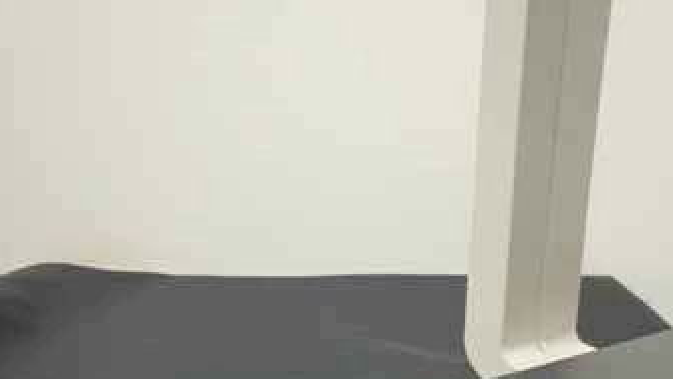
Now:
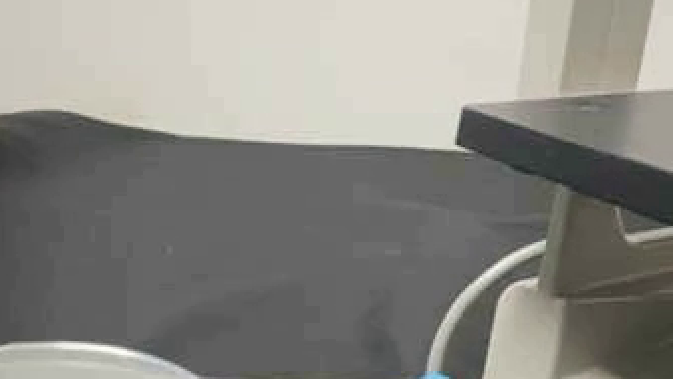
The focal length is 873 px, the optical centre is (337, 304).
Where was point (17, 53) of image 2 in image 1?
[17, 205]
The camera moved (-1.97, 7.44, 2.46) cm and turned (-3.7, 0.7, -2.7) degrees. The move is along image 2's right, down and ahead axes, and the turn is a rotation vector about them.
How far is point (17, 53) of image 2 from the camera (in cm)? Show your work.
Match in image 1: (17, 205)
Lens distortion: small
Without the rotation = (17, 205) rotated by (3.7, -0.7, 2.7) degrees = (8, 131)
Shift in y = 131 - 53 = 78 px
Pixels from centre = 131 - 304 = -173 px
Depth = (focal length · move down - pixels from centre · move ahead) / shift = (873 · 7.44 - (-173) · 2.46) / 78 = (6495.12 - (-425.58)) / 78 = 6920.7 / 78 = 88.7 cm
